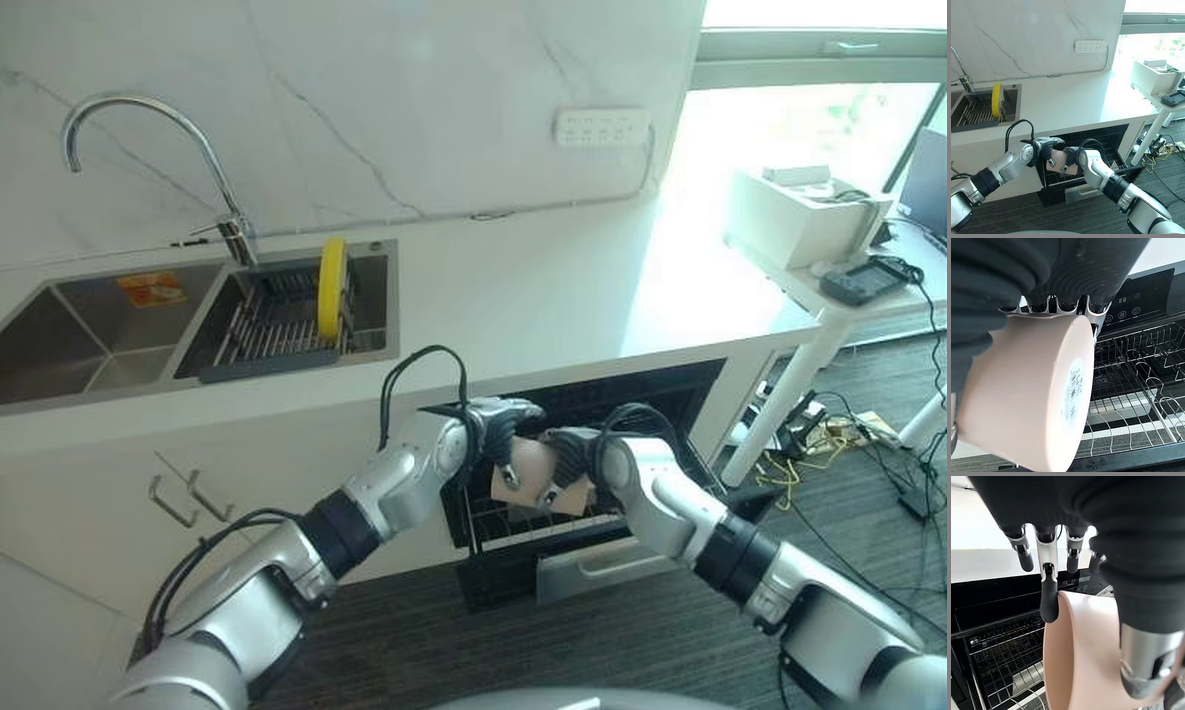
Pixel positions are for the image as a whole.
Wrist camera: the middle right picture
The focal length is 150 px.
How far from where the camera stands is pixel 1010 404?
0.215ft

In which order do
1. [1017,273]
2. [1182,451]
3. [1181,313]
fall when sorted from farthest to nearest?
[1181,313] > [1182,451] > [1017,273]

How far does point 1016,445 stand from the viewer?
64 millimetres

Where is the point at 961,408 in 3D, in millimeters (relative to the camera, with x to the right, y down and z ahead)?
(-49, 25, 66)

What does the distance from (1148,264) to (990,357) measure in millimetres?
263

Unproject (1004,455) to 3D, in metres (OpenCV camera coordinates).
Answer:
(-0.029, 0.046, 0.066)

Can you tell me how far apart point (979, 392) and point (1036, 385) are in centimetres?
2.8

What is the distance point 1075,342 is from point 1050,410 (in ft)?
0.122

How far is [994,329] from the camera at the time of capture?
0.061 meters

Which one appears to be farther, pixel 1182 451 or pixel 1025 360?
pixel 1182 451

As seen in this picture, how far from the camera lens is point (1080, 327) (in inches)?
3.48

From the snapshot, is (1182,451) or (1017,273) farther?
(1182,451)

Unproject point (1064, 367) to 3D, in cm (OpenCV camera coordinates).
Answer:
(-0.2, 0.6, 7.3)

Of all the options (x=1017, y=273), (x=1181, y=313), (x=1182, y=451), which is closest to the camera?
(x=1017, y=273)

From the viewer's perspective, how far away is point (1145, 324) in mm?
363

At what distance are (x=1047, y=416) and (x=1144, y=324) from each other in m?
0.359

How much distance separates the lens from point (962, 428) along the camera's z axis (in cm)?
6.6

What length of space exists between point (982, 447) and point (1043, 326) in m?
0.066

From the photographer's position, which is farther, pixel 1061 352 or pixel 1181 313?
pixel 1181 313

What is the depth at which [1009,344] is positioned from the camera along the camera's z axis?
0.237 ft

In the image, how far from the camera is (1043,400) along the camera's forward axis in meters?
0.063

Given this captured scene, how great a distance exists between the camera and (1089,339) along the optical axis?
0.347 ft

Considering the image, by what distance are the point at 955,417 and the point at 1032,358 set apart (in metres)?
0.046
